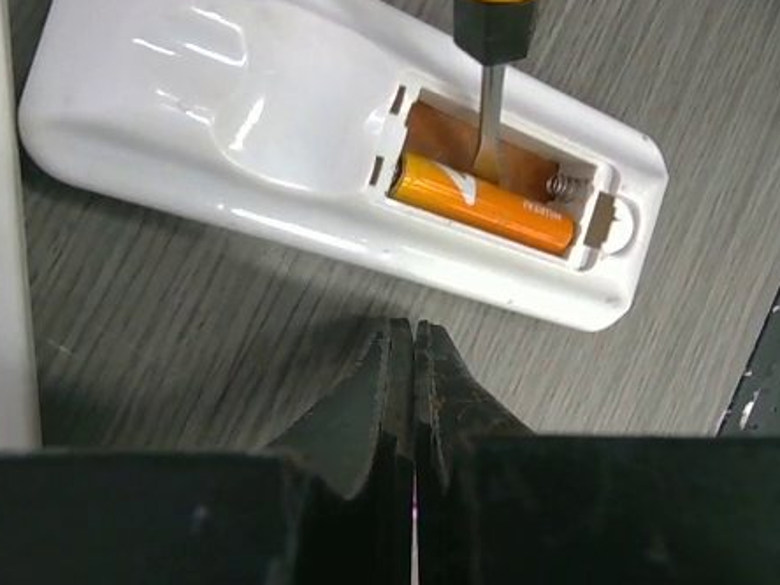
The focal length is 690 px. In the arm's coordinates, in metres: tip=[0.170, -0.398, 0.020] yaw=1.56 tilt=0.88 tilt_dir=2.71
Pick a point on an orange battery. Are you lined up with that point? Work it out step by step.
Orange battery: pixel (427, 185)
Spot straight below the gripper: (400, 331)
Gap right in the image ≈ -0.005 m, ignoring height (the point only appears right of the landing spot because of the viewpoint)
Gap up in the image ≈ 0.032 m
Image right, in the arm's axes = (cos(yaw), sin(yaw)) = (cos(1.56), sin(1.56)) = (0.011, 1.000)
Image up, in the arm's axes = (-sin(yaw), cos(yaw)) = (-1.000, 0.011)
Move = gap right * image right + gap up * image up = -0.005 * (0.011, 1.000) + 0.032 * (-1.000, 0.011) = (-0.032, -0.005) m
Goal = tip + move = (0.170, -0.398) + (-0.032, -0.005) = (0.138, -0.403) m
Distance to move = sqrt((-0.032)^2 + (-0.005)^2) = 0.032 m
Lined up (within 0.02 m)? 0.032 >= 0.02, so no
